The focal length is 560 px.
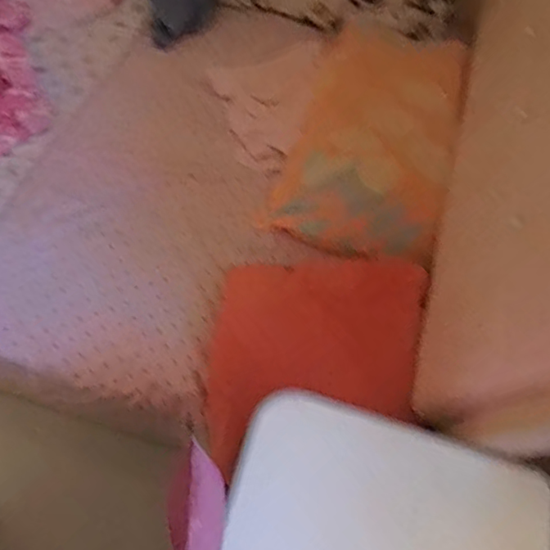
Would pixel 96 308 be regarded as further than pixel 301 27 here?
No

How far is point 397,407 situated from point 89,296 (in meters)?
0.543

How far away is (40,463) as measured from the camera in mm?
1525

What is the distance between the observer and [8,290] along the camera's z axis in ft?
3.123

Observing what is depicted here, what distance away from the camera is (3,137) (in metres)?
1.087

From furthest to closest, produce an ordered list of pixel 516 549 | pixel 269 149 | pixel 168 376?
pixel 269 149 → pixel 168 376 → pixel 516 549

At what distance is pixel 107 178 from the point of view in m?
1.087

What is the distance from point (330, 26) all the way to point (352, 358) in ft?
2.808

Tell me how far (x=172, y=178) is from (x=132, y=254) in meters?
0.202

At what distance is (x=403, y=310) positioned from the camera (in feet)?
2.922

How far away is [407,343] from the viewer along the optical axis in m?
0.875

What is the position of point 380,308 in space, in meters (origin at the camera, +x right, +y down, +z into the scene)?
(0.170, 0.053, 0.900)

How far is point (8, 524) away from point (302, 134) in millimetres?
1241

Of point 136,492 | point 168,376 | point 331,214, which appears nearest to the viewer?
point 168,376

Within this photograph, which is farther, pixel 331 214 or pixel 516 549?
pixel 331 214

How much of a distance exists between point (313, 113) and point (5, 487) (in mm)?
1247

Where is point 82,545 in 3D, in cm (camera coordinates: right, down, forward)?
(-51.1, 71.8, 149.2)

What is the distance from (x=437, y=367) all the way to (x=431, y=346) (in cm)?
3.6

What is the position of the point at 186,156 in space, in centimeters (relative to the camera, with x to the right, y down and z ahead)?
(-18.2, -24.2, 115.1)

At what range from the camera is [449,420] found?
30.52 inches

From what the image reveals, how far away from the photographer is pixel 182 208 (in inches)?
42.86

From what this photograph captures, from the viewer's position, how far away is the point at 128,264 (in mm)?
994

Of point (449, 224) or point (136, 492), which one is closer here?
point (449, 224)
